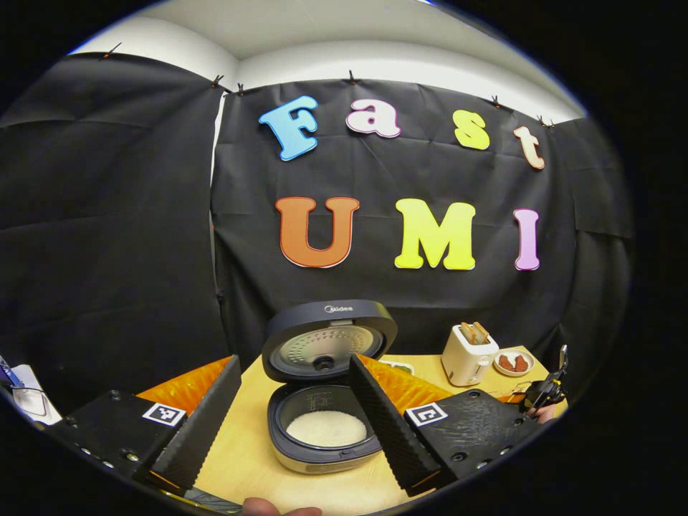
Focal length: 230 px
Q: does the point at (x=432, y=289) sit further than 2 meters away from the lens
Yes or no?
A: no
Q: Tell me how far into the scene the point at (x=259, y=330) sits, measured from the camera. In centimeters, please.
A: 90.8 centimeters
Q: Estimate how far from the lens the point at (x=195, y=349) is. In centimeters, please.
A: 73.1 centimeters
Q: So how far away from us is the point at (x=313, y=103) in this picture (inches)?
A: 31.0 inches
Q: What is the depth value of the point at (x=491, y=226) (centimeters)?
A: 80.0 centimeters
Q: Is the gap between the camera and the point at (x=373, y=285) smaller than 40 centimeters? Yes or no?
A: no
